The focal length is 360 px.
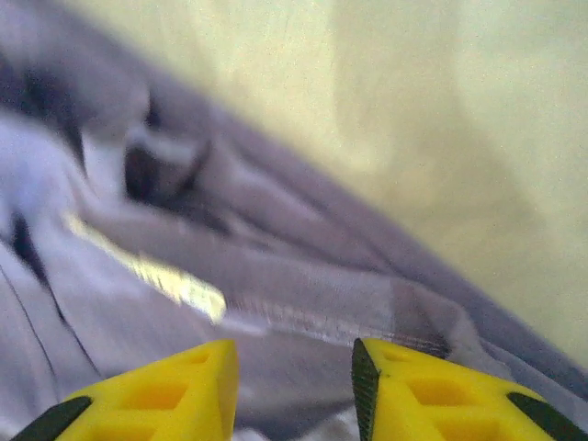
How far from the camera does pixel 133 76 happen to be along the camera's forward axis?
13.2 cm

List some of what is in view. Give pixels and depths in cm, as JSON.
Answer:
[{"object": "shirt", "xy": [277, 277], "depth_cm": 12.1}]

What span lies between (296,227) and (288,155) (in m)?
0.023

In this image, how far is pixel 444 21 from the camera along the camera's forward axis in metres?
0.088

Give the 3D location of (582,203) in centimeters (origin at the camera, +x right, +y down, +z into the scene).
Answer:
(6.9, -0.4, 8.5)

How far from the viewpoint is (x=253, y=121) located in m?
0.116

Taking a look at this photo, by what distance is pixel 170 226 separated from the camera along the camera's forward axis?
0.439ft

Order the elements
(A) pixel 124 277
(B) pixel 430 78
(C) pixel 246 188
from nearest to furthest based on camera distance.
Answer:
(B) pixel 430 78 < (C) pixel 246 188 < (A) pixel 124 277

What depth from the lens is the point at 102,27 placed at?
133mm

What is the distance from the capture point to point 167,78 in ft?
0.413

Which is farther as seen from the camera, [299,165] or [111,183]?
[111,183]

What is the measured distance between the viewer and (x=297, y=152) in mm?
112

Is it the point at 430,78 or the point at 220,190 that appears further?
the point at 220,190

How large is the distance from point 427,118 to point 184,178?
83mm

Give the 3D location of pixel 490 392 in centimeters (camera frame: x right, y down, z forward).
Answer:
(3.6, 3.1, 6.4)

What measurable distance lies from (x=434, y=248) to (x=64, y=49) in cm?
15.7

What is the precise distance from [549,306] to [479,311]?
0.016 metres

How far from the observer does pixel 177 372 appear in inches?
2.88
